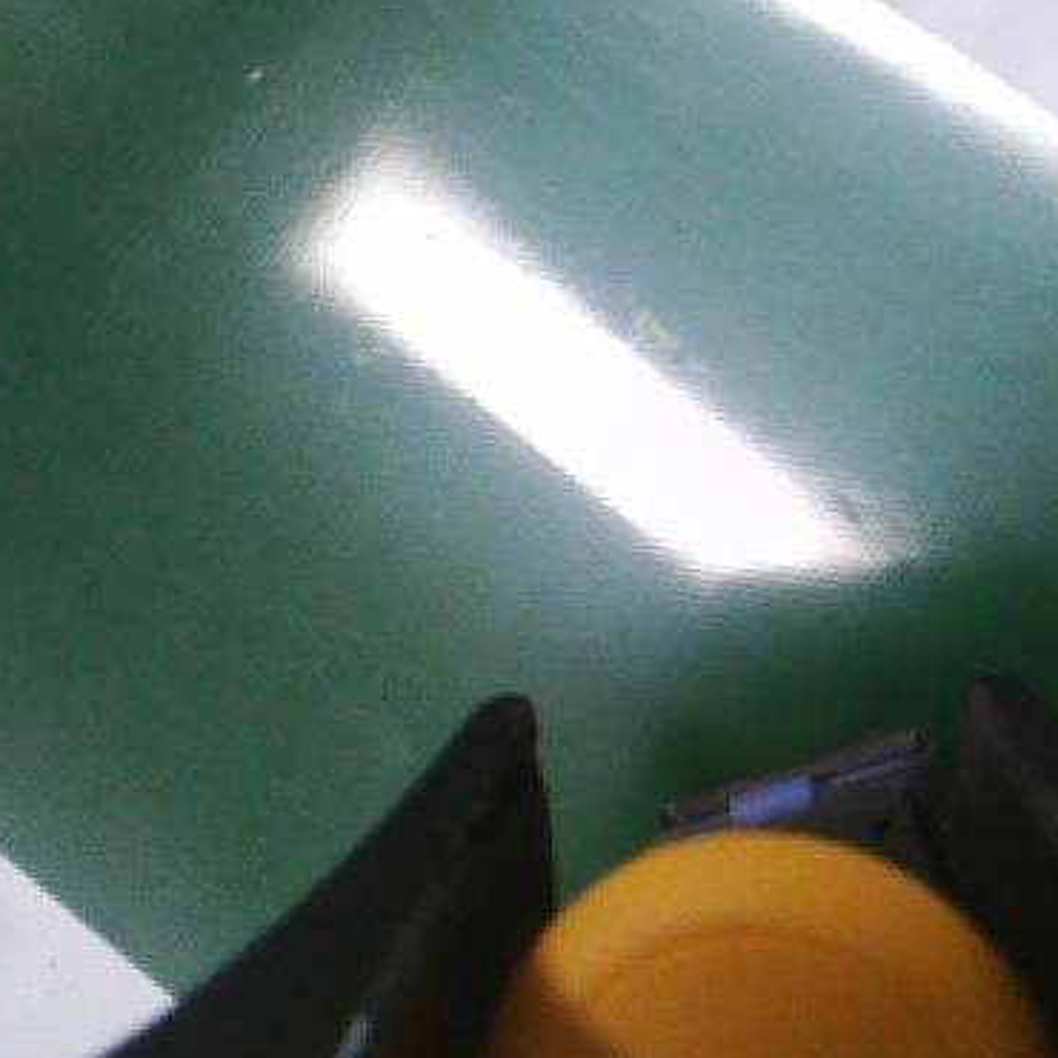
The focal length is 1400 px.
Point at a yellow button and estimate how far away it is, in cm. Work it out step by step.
Position in the image: (750, 979)
Opposite edges: (516, 982), (1016, 982)
Apparent span = 1016 - 516 = 500 px
True span: about 3.2 cm
Distance = focal length * true span / apparent span = 1400 * 3.2 / 500 = 9.0 cm
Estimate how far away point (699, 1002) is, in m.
0.085
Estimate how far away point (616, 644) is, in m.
0.171
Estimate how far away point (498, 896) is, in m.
0.092
